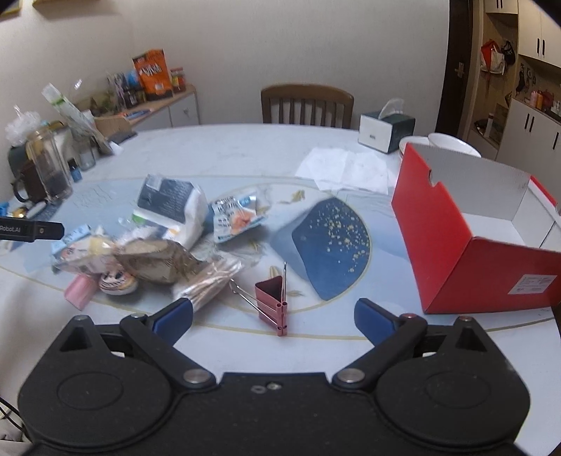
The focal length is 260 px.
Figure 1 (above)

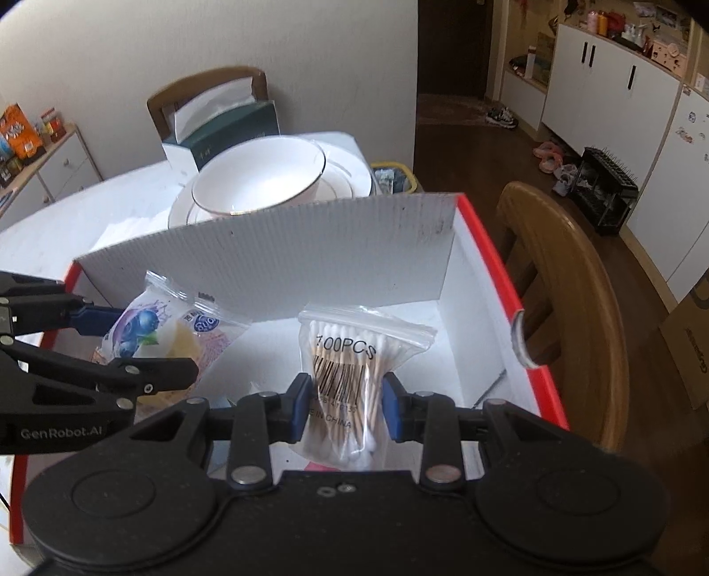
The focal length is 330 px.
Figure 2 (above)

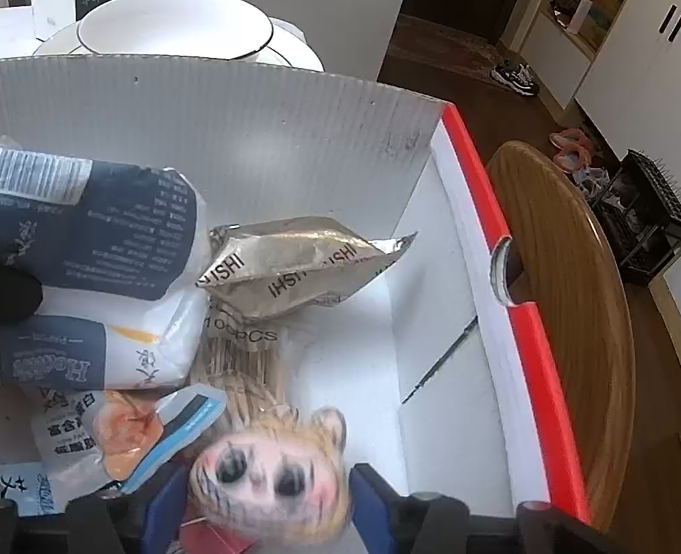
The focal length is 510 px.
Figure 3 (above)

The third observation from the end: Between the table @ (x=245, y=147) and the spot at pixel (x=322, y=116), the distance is 81 cm.
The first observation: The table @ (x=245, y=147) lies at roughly 56 cm from the camera.
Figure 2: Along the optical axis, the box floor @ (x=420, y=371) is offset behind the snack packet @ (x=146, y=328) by 8 cm.
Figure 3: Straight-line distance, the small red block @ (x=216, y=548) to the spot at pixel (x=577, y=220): 33 cm.
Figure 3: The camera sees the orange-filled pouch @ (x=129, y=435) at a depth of 17 cm.
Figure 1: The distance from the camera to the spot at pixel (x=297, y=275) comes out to 29 cm.
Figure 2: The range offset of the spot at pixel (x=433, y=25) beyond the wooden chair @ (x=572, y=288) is 157 cm.
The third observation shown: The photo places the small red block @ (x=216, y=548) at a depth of 16 cm.
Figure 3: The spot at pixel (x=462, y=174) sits 21 cm from the camera.
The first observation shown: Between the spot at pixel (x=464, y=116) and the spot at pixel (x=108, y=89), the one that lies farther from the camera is the spot at pixel (x=464, y=116).
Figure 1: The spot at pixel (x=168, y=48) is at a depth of 102 cm.
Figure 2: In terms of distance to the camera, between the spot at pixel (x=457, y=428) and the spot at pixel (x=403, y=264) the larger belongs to the spot at pixel (x=403, y=264).
